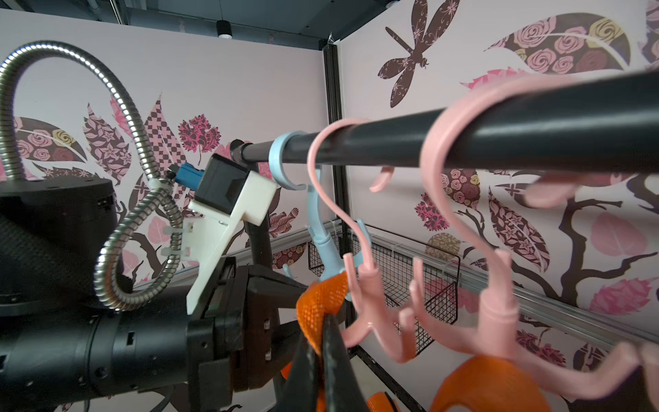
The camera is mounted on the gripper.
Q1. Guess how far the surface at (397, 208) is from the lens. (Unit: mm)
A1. 597mm.

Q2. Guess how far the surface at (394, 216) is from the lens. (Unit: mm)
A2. 609mm.

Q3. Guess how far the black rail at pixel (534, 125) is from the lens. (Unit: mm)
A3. 53mm.

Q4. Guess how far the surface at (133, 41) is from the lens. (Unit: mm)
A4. 449mm.

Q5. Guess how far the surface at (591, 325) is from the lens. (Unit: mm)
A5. 326mm.

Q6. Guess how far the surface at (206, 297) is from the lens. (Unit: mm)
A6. 146mm.

